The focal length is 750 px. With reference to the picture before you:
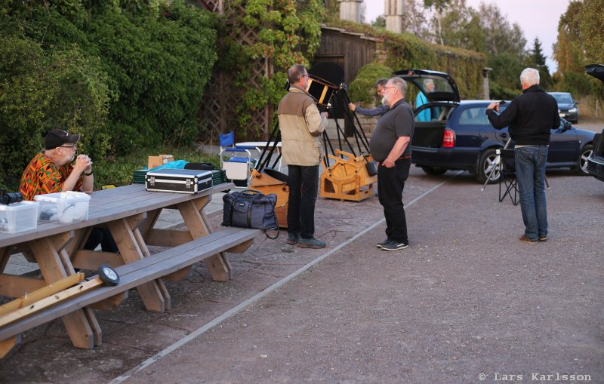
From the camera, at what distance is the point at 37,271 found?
7094mm

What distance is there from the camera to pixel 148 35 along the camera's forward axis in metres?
15.0

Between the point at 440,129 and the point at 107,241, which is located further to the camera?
the point at 440,129

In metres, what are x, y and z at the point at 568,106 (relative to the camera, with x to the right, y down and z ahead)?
(12.53, -4.02, 35.34)

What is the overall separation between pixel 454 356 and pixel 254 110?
50.9 ft

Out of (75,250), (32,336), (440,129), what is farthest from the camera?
(440,129)

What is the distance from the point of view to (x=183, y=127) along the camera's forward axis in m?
16.9

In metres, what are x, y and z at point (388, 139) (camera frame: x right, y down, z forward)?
(0.96, -0.58, 8.33)

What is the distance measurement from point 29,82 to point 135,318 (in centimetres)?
528

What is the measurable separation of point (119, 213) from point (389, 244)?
3665 mm

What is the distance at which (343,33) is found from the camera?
23.9 metres

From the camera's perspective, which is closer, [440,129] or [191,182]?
[191,182]

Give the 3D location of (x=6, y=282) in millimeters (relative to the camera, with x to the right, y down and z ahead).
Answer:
(-2120, 650, 5383)

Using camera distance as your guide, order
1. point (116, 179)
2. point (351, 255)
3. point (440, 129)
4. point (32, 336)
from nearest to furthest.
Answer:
point (32, 336), point (351, 255), point (116, 179), point (440, 129)

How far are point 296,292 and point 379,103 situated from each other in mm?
16268

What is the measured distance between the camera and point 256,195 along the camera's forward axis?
7.33 metres

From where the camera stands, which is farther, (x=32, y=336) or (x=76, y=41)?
(x=76, y=41)

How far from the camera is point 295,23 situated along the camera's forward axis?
19.6m

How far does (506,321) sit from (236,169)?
24.9ft

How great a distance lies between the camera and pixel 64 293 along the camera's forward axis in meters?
4.67

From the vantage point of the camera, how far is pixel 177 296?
6477 millimetres

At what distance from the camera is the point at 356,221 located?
10281 millimetres

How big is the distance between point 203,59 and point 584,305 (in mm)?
12838
